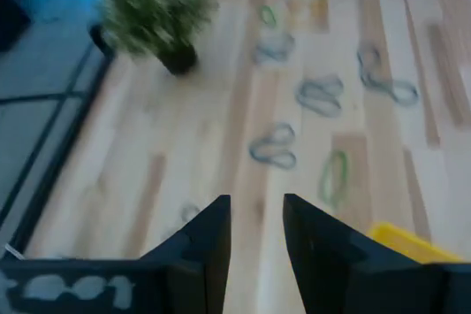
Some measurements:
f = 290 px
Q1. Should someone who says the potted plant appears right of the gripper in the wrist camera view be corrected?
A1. yes

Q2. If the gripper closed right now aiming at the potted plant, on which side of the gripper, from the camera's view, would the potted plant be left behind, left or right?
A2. left

